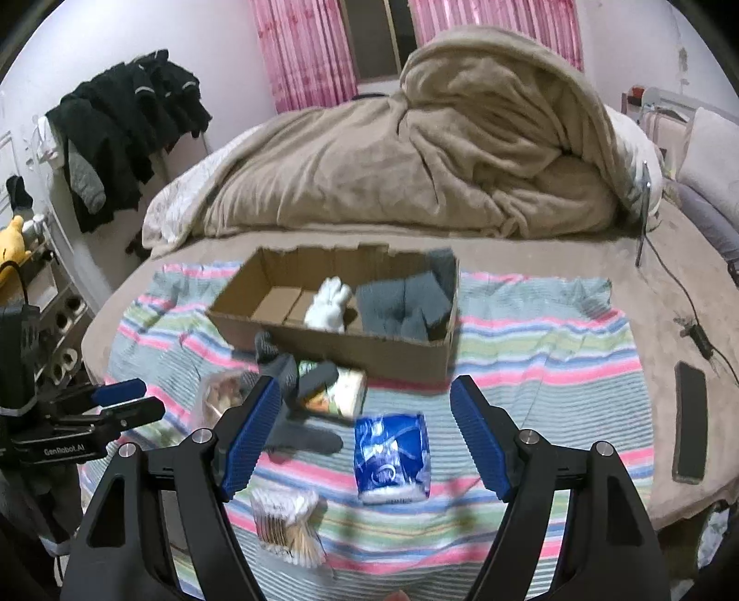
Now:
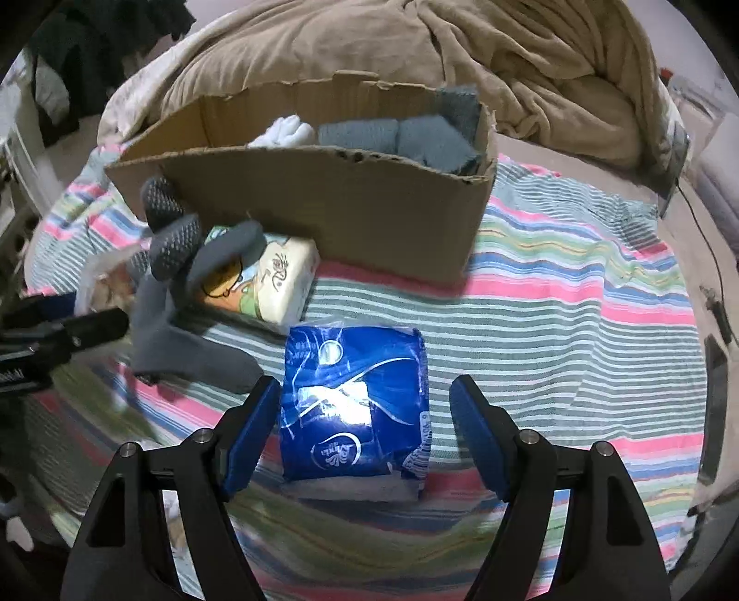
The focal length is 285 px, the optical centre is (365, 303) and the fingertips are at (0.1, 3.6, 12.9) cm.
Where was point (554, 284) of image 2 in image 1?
[505, 374]
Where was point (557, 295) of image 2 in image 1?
[506, 381]
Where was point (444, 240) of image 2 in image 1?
[431, 367]
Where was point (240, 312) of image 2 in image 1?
[329, 412]
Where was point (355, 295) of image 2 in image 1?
[388, 397]
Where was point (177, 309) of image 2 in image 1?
[290, 411]
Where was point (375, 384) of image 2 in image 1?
[400, 441]
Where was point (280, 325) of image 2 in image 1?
[351, 417]
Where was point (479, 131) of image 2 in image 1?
[453, 286]
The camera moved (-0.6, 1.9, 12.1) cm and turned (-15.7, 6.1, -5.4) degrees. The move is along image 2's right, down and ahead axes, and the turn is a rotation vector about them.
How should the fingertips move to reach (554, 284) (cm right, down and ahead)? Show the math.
Match in image 1: (505, 374)
Lens distortion: too large to triangulate
Depth ≈ 13.0 cm
Right of the camera ≈ 10.3 cm
Down from the camera ≈ -1.0 cm
From the fingertips = (right, down, depth) - fingertips = (10.3, -1.0, 13.0) - (0.1, 3.6, 12.9) = (10.2, -4.6, 0.1) cm
If I closed now, would that point be between the fingertips? no
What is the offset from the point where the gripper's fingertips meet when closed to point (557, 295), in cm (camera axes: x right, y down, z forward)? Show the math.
Match in image 1: (506, 381)
Lens distortion: too large to triangulate
Depth ≈ 12.6 cm
Right of the camera ≈ 10.2 cm
Down from the camera ≈ -0.4 cm
From the fingertips = (right, down, depth) - fingertips = (10.2, -0.4, 12.6) - (0.1, 3.6, 12.9) = (10.1, -4.0, -0.3) cm
If I closed now, would that point be between the fingertips? no
